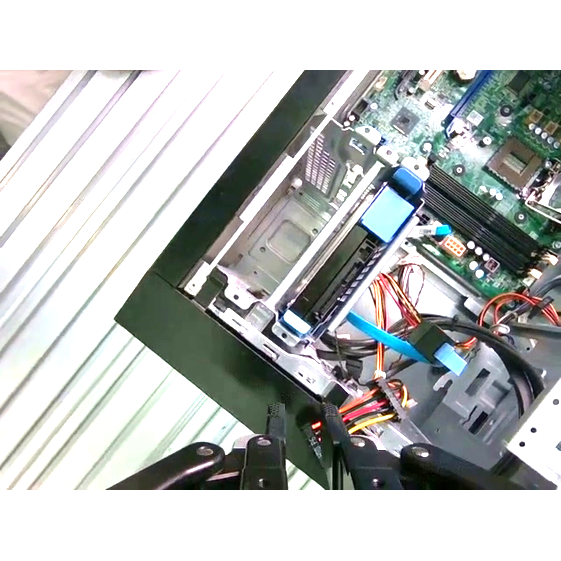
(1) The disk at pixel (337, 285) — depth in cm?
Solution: 20.9cm
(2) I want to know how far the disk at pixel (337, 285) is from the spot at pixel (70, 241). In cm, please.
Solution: 32.0cm
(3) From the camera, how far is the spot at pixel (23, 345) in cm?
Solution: 38.4cm
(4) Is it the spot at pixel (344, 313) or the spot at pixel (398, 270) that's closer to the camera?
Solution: the spot at pixel (344, 313)
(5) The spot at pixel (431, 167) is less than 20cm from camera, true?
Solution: no
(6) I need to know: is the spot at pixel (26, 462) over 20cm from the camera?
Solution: yes
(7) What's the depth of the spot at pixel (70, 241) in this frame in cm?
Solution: 38.0cm
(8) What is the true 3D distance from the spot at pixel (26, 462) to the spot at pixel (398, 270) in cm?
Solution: 45.3cm
